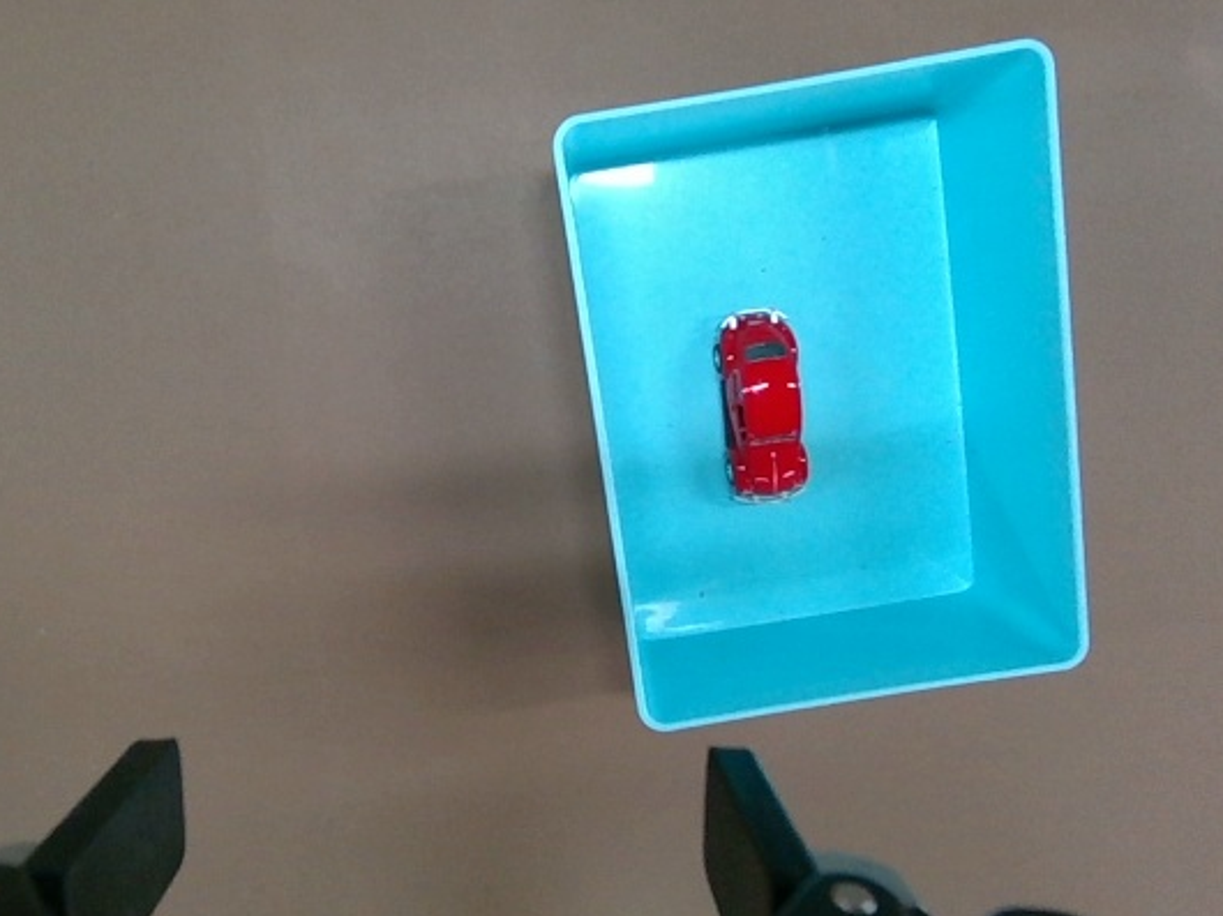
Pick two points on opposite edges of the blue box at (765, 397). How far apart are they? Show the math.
True size: about 25.5 cm
Endpoints: (596, 424), (1072, 351)
Apparent size = sqrt((1072 - 596)^2 + (424 - 351)^2) = 482 px
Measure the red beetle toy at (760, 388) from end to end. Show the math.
True size: about 11.0 cm
Endpoints: (754, 310), (770, 496)
Apparent size = sqrt((770 - 754)^2 + (496 - 310)^2) = 187 px
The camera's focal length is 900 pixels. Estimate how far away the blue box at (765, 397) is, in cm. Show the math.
Depth = focal length * true size / apparent size = 900 * 25.5 / 482 = 47.6 cm
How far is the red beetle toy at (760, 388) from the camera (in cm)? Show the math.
Depth = focal length * true size / apparent size = 900 * 11.0 / 187 = 52.9 cm
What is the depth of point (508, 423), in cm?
54.9
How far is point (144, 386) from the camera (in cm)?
54.7
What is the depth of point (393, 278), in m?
0.54
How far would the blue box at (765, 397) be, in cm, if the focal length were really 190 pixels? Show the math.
Depth = focal length * true size / apparent size = 190 * 25.5 / 482 = 10.1 cm
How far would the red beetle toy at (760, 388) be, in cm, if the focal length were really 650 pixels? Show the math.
Depth = focal length * true size / apparent size = 650 * 11.0 / 187 = 38.2 cm
